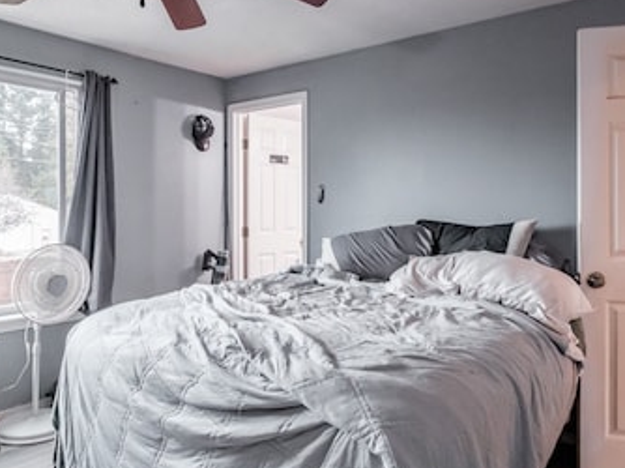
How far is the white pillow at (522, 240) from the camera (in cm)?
295.1
